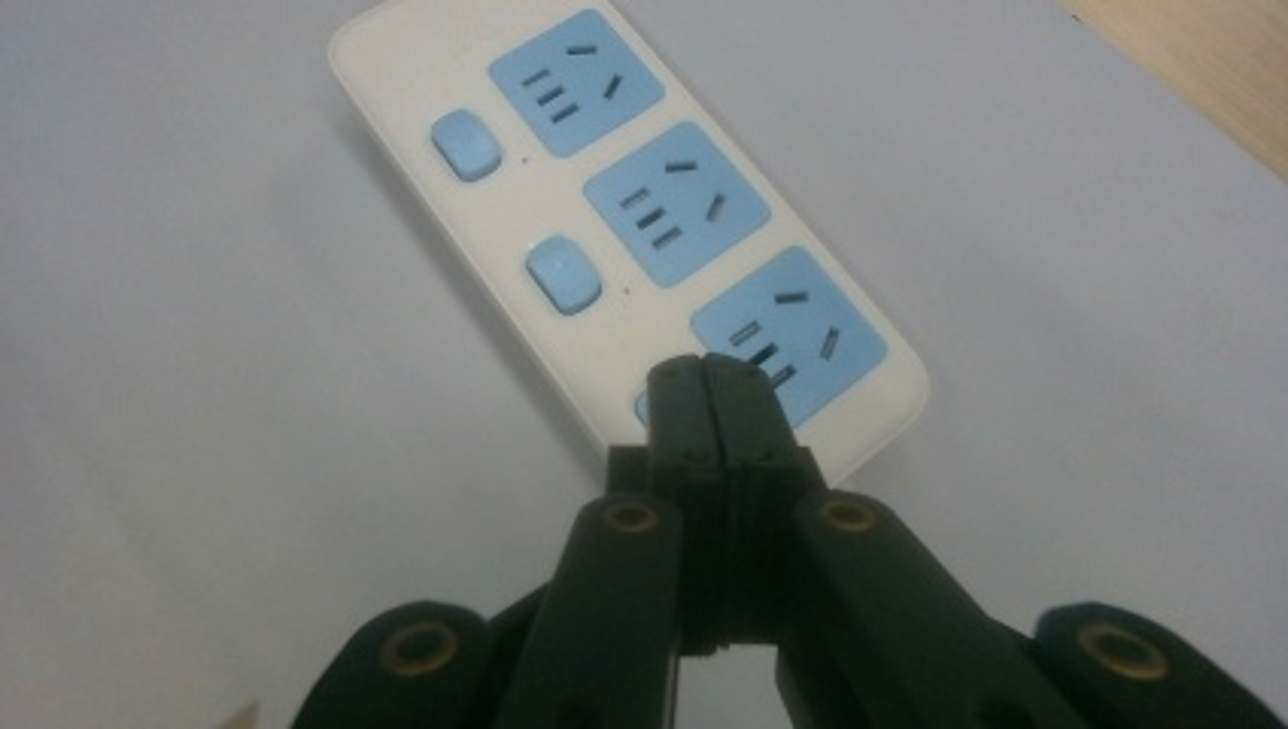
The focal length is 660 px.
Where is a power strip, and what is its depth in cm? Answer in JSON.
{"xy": [609, 198], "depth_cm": 15.9}
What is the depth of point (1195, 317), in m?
0.19
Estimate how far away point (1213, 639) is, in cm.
16.5
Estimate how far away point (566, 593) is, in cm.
6.1
